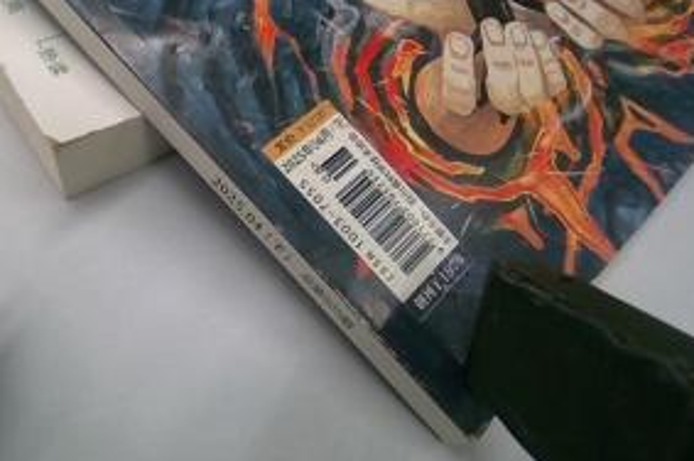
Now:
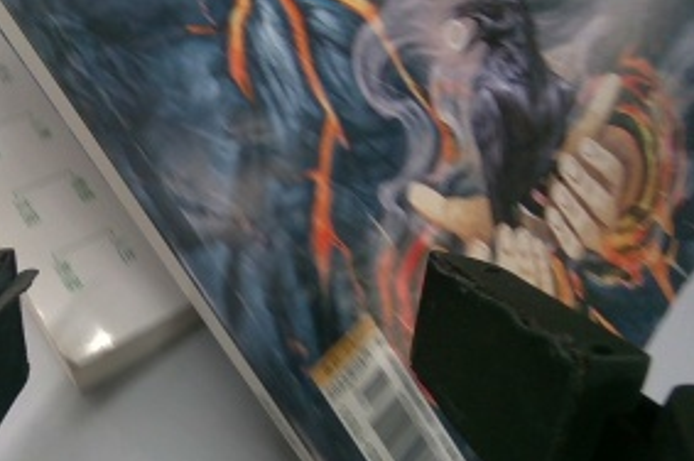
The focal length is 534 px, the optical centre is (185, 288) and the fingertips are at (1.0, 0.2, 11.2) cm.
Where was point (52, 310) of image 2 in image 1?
[34, 94]
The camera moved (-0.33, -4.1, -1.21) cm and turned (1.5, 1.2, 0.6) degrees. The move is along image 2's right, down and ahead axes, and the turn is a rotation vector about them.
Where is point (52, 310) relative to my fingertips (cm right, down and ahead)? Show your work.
In image 1: (34, 94)
Lens distortion: small
With the camera's turn undone = (34, 94) rotated by (-1.5, -1.2, -0.6) degrees = (21, 110)
Shift in y = 110 - 310 = -200 px
Pixels from centre = 110 - 288 = -178 px
Depth = (focal length × move down - pixels from centre × move ahead) / shift = (534 × (-4.1) - (-178) × (-1.21)) / (-200) = (-2189.4 - 215.38) / (-200) = -2404.78 / (-200) = 12.0 cm
Right of the camera = (x - centre x) × depth / focal length = (52 - 185) × 12.0 / 534 = -3.0 cm
Down from the camera = (y - centre y) × depth / focal length = (310 - 288) × 12.0 / 534 = 0.5 cm
From the fingertips = (right, down, depth) - fingertips = (-3.0, 0.5, 12.0) - (1.0, 0.2, 11.2) = (-4.0, 0.3, 0.8) cm
Between the fingers? maybe
